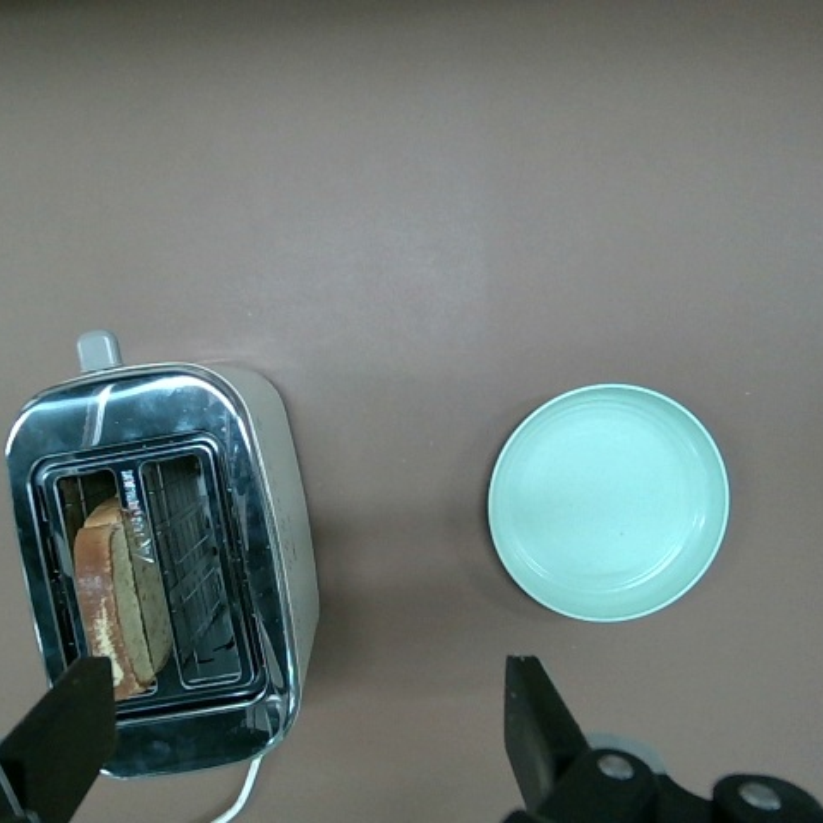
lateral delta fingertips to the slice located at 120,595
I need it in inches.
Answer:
Should be 4.6 inches left.
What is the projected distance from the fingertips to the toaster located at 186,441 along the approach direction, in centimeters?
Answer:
About 22.6 centimeters.
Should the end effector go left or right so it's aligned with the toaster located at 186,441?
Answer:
Left, that's it.
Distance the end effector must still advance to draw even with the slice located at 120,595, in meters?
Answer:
Roughly 0.192 meters ahead of the tips.
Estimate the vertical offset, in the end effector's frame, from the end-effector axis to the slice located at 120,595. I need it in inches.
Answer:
Go 2.0 inches down.
